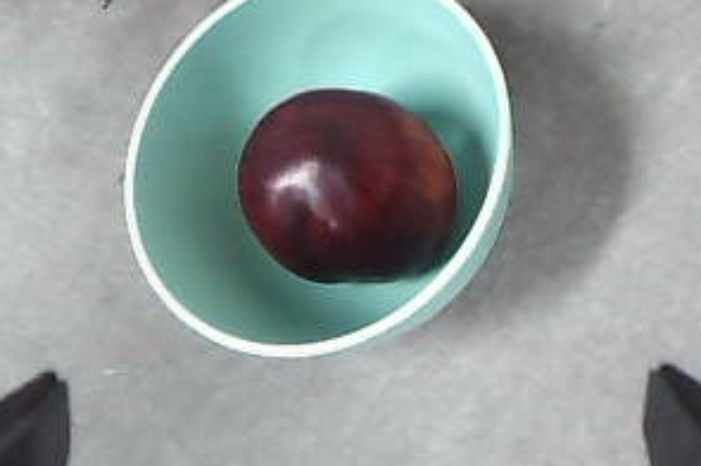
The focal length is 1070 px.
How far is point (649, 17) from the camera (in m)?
0.341
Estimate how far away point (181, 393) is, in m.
0.356
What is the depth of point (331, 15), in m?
0.340
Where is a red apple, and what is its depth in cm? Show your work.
Position in the image: (345, 174)
Edges: (238, 185), (455, 185)
Span in the image = 455 − 238 = 217 px
Actual span ≈ 6.4 cm
Depth = focal length × actual span ÷ span in the image = 1070 × 6.4 ÷ 217 = 31.6 cm
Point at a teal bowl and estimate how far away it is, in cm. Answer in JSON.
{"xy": [333, 24], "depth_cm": 34.3}
